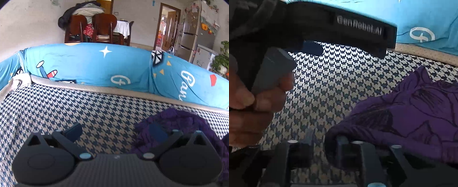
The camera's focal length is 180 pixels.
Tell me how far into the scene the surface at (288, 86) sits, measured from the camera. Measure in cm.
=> 16.3 centimetres
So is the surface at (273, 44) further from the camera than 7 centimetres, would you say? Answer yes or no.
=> yes
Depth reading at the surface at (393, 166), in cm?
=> 7.8 centimetres
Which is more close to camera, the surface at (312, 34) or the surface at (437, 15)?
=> the surface at (312, 34)
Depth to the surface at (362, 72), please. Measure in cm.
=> 43.3 centimetres
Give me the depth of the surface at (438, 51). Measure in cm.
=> 40.8 centimetres
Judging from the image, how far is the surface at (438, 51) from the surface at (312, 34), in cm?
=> 39.8 centimetres
